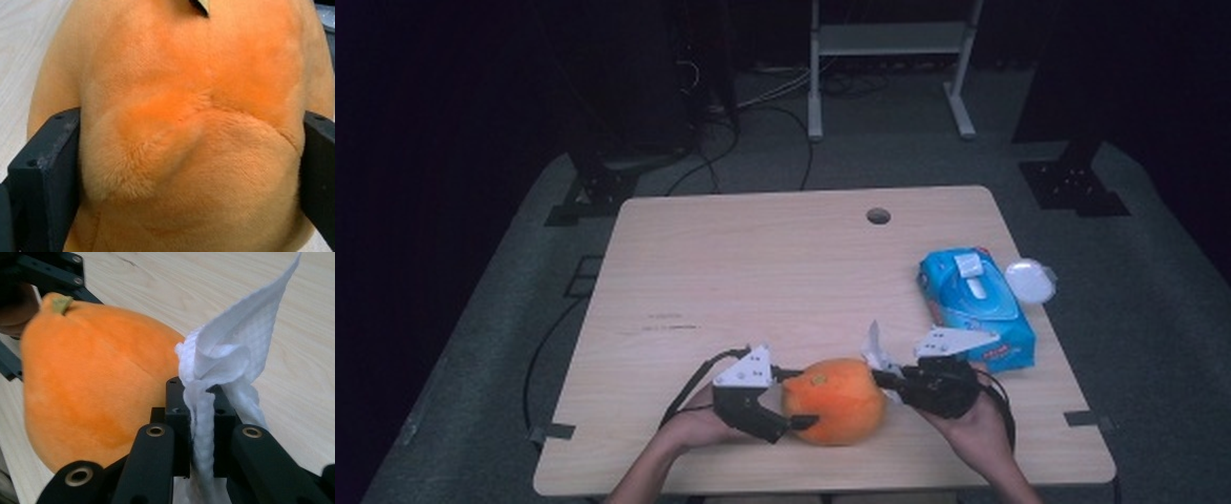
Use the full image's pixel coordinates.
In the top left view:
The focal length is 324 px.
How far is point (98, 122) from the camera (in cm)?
7.5
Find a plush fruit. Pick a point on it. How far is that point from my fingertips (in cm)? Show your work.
Where the fingertips would meet: pixel (185, 127), depth ≈ 11.2 cm
Plush fruit: pixel (191, 115), depth ≈ 6.7 cm
Forward = object depth - fingertip depth = 6.7 - 11.2 = -4.5 cm
Right of the fingertips ≈ -0.3 cm
Down from the fingertips ≈ -0.5 cm
Distance = √(forward² + right² + down²) = √((-4.5)² + (-0.3)² + (-0.5)²) = 4.5 cm
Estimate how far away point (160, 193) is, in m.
0.067
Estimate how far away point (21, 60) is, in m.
0.218
